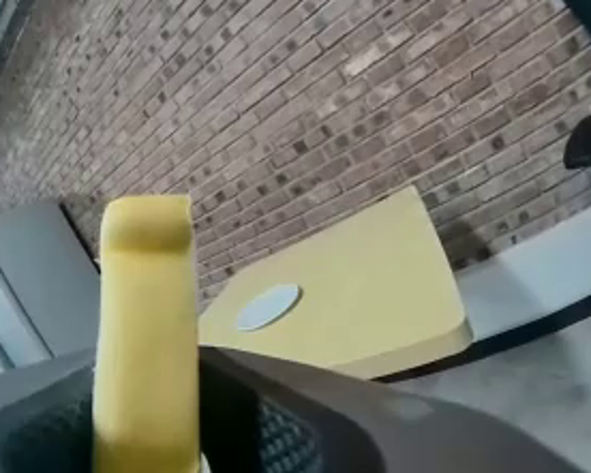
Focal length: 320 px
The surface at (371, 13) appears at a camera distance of 0.916 metres.
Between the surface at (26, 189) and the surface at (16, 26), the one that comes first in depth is the surface at (16, 26).
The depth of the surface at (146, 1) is 1.017 metres.
